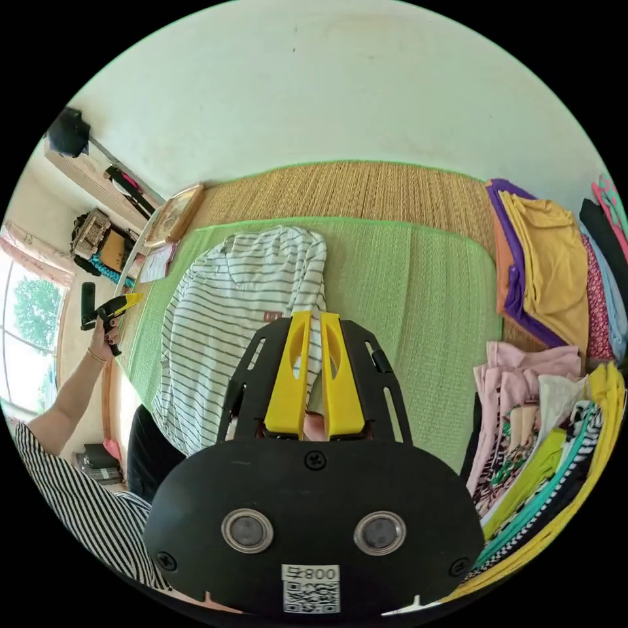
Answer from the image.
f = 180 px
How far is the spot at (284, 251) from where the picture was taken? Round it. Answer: 0.49 meters
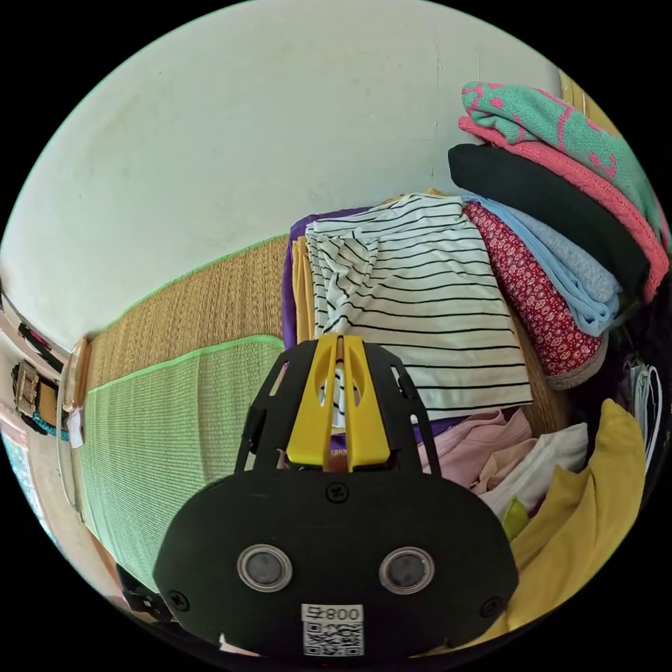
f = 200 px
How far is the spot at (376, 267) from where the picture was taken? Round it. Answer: 0.33 meters
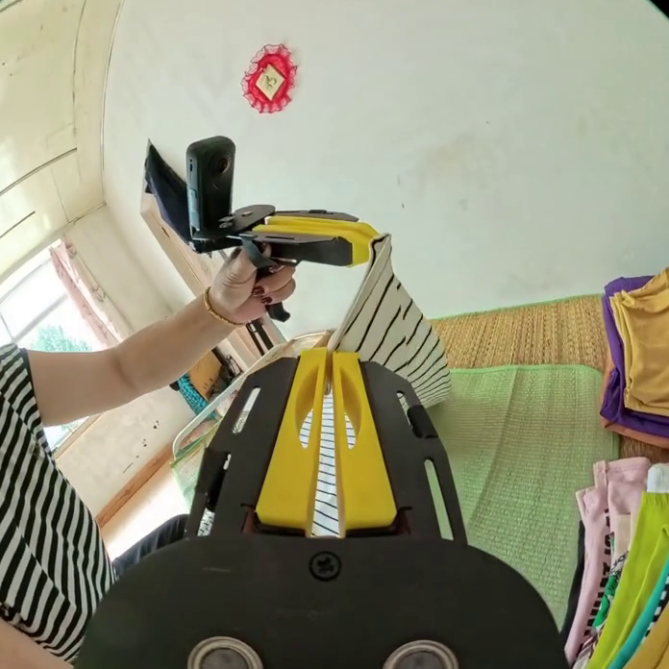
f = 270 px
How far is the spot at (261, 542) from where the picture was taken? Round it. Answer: 0.04 meters
